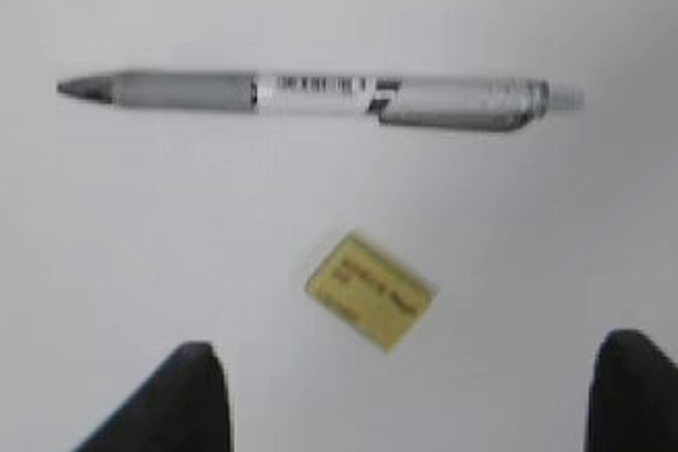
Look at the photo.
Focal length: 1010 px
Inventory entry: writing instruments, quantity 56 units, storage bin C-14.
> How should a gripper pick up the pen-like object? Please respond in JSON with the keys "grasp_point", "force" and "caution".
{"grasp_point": "near the middle of the barrel, across its width", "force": "gentle", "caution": "avoid pressing on the tip or the end button"}
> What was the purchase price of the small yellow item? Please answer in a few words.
Cannot be determined from the photo.
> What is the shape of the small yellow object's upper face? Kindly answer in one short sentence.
The upper face is rectangular.
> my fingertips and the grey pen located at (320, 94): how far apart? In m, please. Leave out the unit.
0.174
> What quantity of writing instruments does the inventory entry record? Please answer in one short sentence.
The entry records a quantity of 56 units.
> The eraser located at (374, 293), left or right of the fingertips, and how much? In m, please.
left: 0.009
